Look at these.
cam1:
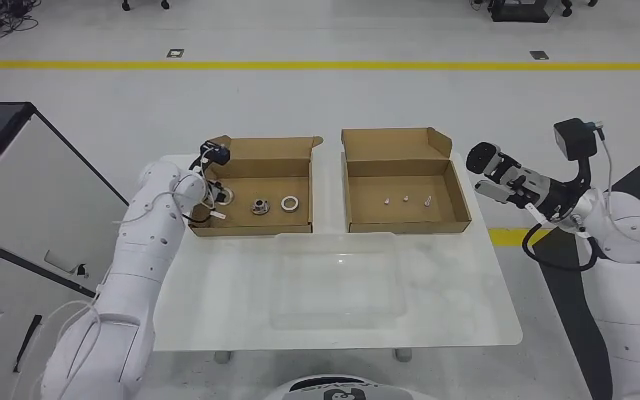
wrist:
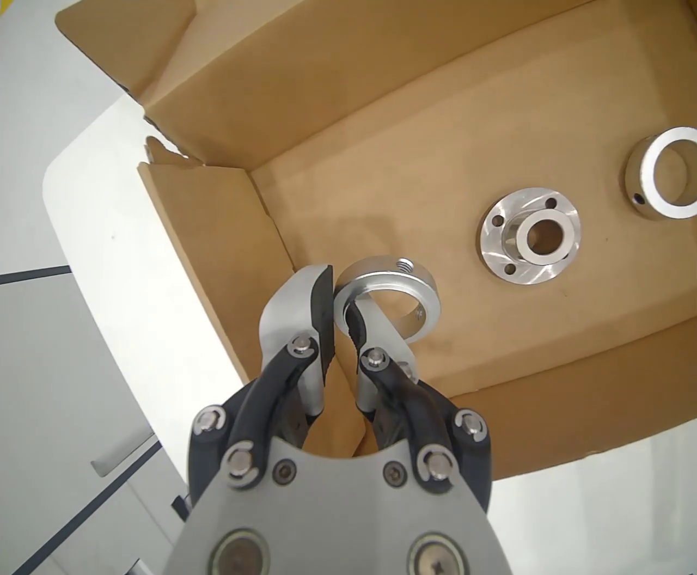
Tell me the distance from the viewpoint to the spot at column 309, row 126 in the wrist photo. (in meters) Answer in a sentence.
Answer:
The spot at column 309, row 126 in the wrist photo appears at a camera distance of 0.155m.
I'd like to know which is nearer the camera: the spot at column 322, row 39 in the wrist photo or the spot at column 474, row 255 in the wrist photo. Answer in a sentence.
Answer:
Comparing the spot at column 322, row 39 in the wrist photo with the spot at column 474, row 255 in the wrist photo, the nearer to the camera is the spot at column 322, row 39 in the wrist photo.
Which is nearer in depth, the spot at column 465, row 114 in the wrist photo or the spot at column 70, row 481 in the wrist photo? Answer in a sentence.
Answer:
Of the spot at column 465, row 114 in the wrist photo and the spot at column 70, row 481 in the wrist photo, the shallower in depth is the spot at column 465, row 114 in the wrist photo.
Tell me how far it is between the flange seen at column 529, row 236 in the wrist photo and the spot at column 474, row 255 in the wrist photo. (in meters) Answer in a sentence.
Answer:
A string stretched from the flange seen at column 529, row 236 in the wrist photo to the spot at column 474, row 255 in the wrist photo would measure 0.031m.
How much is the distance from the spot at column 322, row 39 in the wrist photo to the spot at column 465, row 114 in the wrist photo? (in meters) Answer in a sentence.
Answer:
A straight line from the spot at column 322, row 39 in the wrist photo to the spot at column 465, row 114 in the wrist photo would be 0.089m long.
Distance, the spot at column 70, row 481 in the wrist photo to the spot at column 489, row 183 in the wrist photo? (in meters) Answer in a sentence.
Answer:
The distance from the spot at column 70, row 481 in the wrist photo to the spot at column 489, row 183 in the wrist photo is 0.602m.
